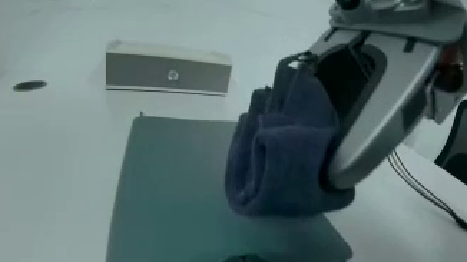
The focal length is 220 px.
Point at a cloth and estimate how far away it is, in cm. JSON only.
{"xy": [280, 152], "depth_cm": 10.2}
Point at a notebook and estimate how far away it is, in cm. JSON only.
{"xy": [181, 205], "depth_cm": 14.5}
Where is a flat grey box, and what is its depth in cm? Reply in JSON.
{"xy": [166, 69], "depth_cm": 37.5}
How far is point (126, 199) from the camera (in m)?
0.139
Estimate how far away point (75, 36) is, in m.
0.382
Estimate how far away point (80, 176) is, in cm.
15.9
